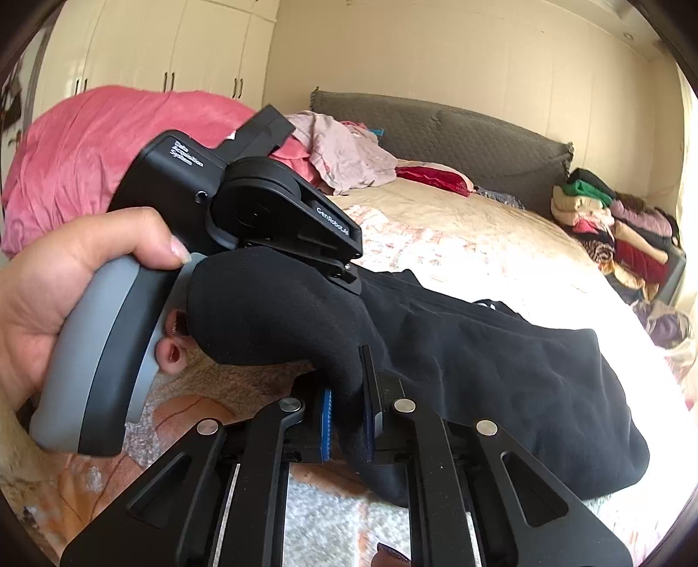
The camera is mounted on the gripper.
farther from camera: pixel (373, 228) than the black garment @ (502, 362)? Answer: Yep.
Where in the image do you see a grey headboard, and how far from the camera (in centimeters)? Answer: (458, 140), 160.1 centimeters
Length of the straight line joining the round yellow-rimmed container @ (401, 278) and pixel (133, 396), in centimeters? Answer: I don't see a round yellow-rimmed container.
